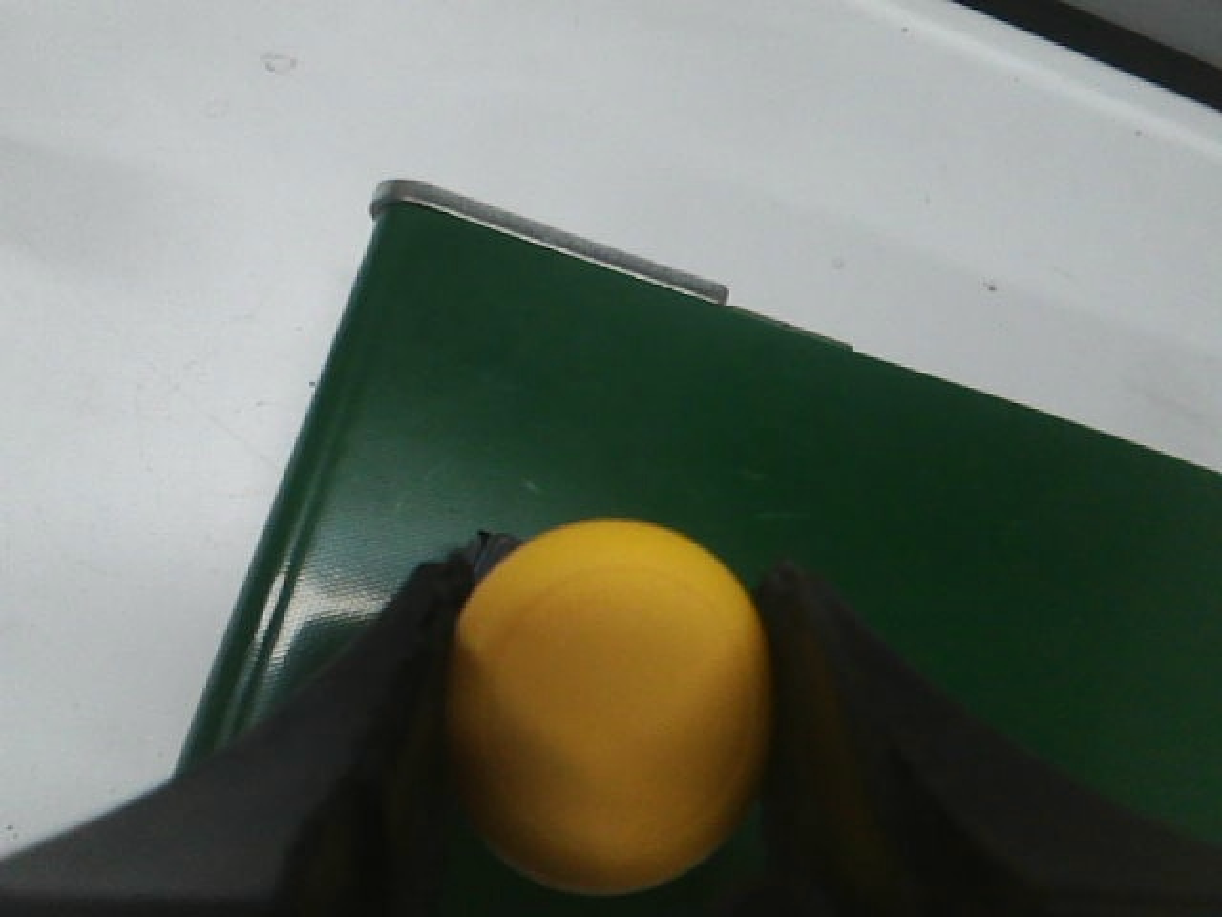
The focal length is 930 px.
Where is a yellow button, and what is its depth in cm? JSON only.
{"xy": [608, 717], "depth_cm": 10.5}
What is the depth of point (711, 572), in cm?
11.3
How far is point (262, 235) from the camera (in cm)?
26.4
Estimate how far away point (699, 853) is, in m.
0.11
